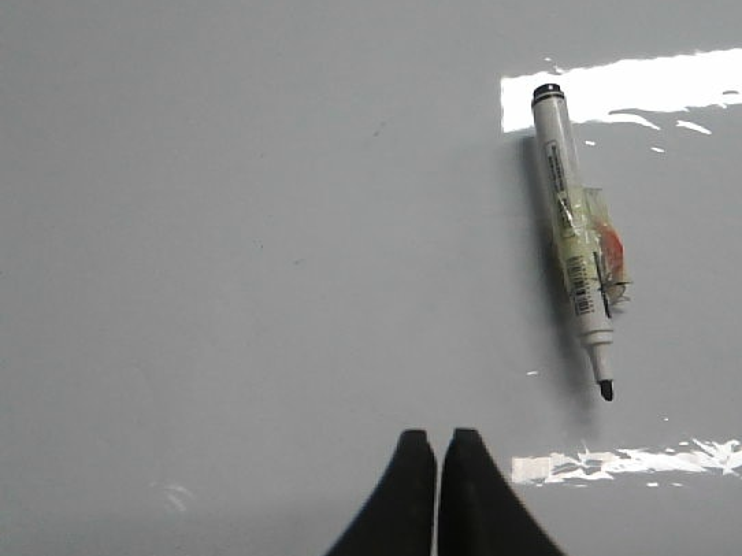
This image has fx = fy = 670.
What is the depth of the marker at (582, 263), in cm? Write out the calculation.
Real size ≈ 13.8 cm
Edge pixels: (551, 84), (607, 400)
Apparent size = sqrt((607 - 551)^2 + (400 - 84)^2) = 321 px
Depth = focal length * real size / apparent size = 670 * 13.8 / 321 = 28.8 cm
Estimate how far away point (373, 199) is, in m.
0.311
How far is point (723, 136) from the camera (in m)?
0.314
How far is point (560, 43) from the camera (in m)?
0.331
